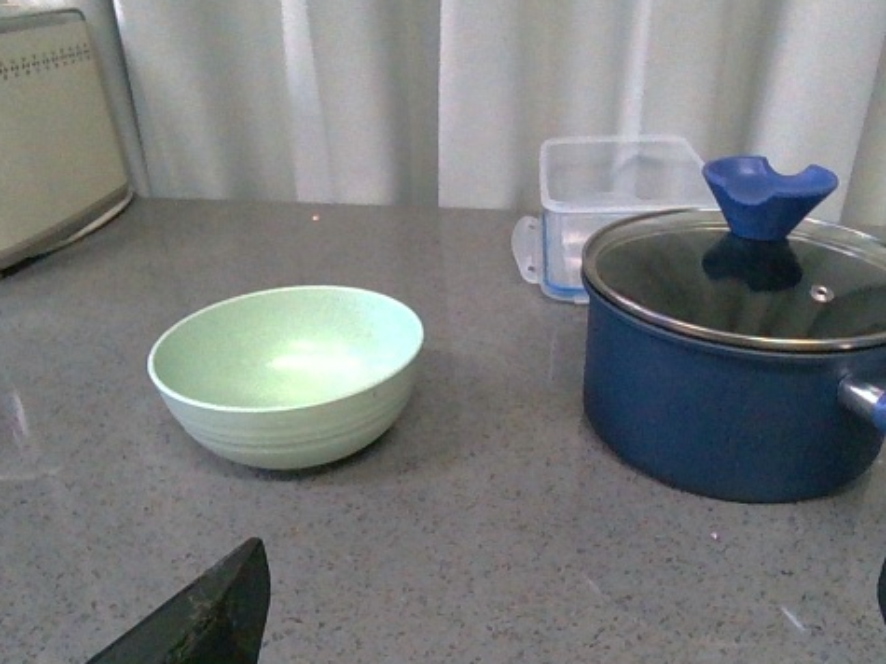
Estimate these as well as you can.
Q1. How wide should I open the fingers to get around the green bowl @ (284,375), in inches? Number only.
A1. 5

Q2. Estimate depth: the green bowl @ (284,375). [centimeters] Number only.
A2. 42

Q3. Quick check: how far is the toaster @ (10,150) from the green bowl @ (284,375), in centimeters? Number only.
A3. 34

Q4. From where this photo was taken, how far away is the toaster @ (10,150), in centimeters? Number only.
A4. 56

